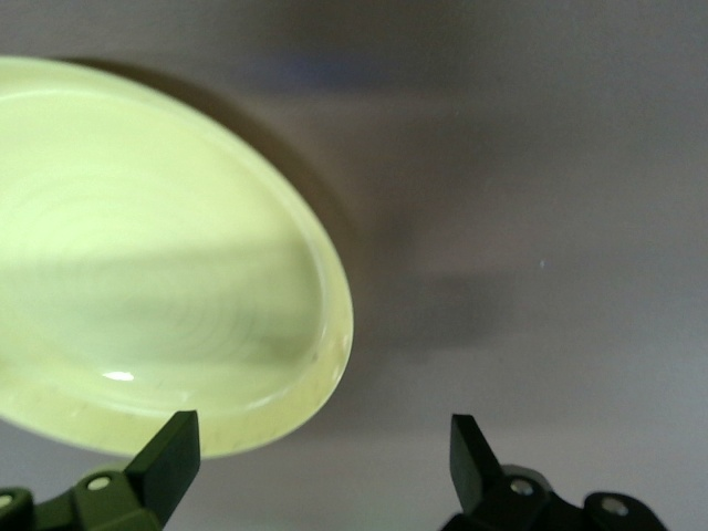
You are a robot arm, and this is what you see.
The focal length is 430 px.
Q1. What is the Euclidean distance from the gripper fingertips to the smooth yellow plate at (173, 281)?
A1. Around 8.5 centimetres, I'd say.

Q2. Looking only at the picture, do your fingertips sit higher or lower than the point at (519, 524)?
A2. In the picture, the fingertips appear higher than the point at (519, 524).

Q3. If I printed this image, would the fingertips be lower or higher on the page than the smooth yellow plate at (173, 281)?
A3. The fingertips are lower in the image.

